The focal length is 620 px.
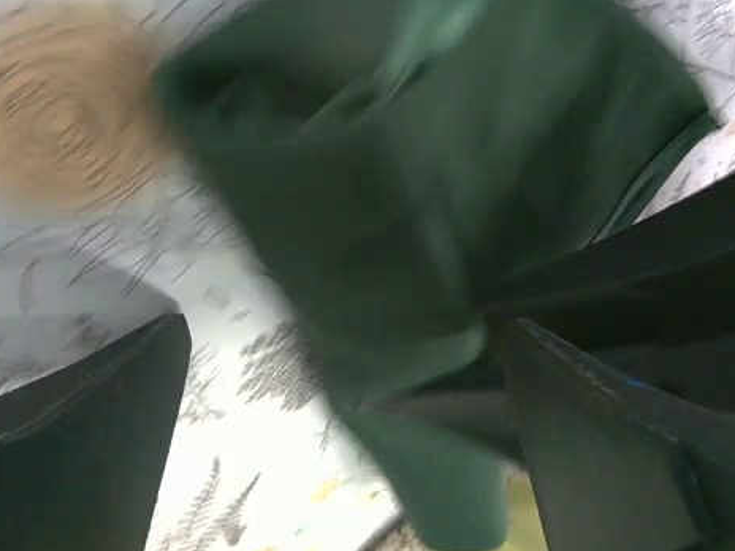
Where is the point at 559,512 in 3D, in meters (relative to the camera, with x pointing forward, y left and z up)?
(0.115, -0.035, -0.043)

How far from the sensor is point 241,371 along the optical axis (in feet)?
0.580

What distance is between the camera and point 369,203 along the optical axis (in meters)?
0.141

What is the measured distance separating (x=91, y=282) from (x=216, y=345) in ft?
0.142

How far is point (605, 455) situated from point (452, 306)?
0.236 ft

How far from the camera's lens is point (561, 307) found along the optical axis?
0.165m

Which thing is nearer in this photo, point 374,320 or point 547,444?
point 547,444

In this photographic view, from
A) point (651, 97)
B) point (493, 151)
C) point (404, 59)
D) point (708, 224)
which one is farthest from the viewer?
point (651, 97)

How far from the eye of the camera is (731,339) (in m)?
0.144

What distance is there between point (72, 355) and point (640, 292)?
0.137 m

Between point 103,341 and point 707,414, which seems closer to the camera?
point 707,414

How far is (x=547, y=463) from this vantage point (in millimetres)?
122

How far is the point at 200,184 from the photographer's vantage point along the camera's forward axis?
0.421 feet

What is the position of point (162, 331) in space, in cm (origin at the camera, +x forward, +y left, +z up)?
(13.4, 4.5, -1.2)

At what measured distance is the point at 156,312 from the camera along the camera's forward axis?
0.473 feet

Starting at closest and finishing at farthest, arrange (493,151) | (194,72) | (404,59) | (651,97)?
1. (194,72)
2. (404,59)
3. (493,151)
4. (651,97)

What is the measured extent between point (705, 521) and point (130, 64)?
4.16 inches

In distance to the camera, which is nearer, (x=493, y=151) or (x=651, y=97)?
(x=493, y=151)

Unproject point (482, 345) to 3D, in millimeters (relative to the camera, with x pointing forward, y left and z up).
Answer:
(174, -32, -19)

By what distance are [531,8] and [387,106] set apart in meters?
0.048

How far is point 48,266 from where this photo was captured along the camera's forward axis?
120mm

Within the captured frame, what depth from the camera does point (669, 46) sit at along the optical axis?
0.639 ft

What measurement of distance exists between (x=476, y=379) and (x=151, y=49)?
11.5cm
